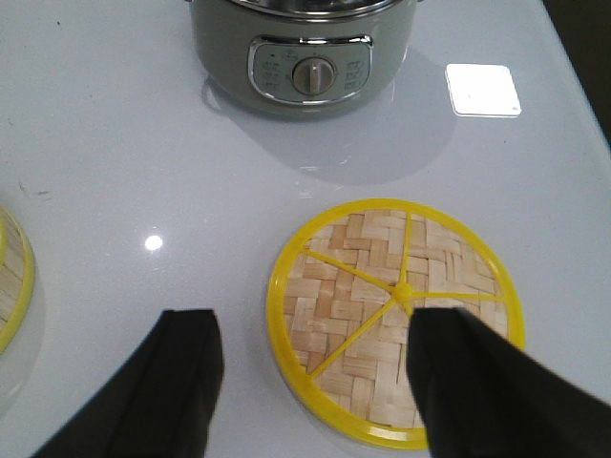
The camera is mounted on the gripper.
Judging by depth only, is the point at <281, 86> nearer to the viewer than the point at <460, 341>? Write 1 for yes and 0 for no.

0

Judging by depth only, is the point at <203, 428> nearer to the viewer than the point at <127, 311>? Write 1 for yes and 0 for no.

1

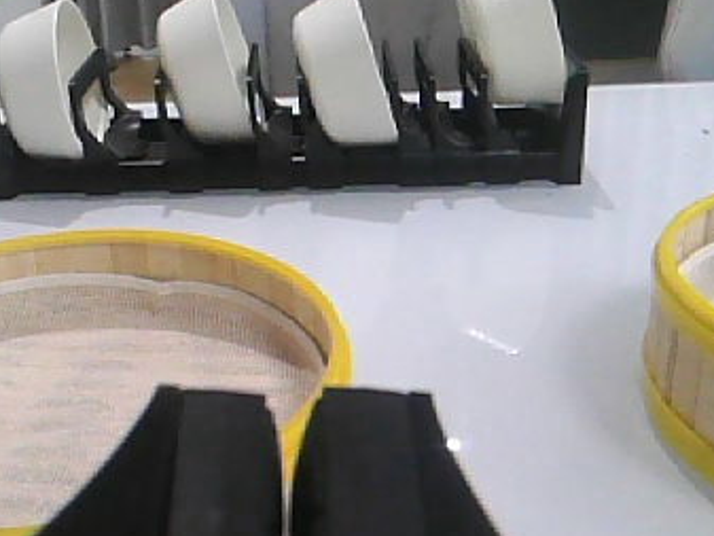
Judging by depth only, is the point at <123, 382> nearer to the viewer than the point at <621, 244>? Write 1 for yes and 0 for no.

1

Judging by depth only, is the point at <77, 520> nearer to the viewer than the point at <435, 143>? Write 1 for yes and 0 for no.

1

